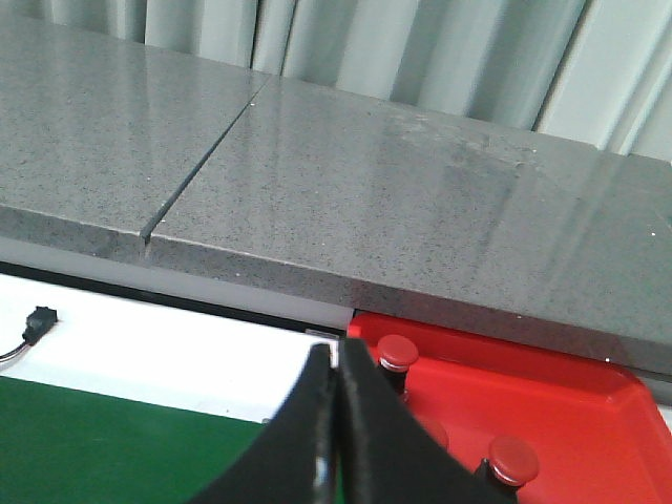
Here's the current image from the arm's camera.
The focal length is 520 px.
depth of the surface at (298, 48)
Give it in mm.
Around 1052 mm.

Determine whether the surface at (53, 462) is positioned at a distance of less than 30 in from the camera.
yes

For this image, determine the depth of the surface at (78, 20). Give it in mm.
Close to 1055 mm.

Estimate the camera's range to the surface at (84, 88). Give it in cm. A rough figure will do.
About 79 cm.

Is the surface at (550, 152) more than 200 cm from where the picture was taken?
no

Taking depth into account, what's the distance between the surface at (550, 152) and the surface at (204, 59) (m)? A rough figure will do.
Approximately 0.71 m.

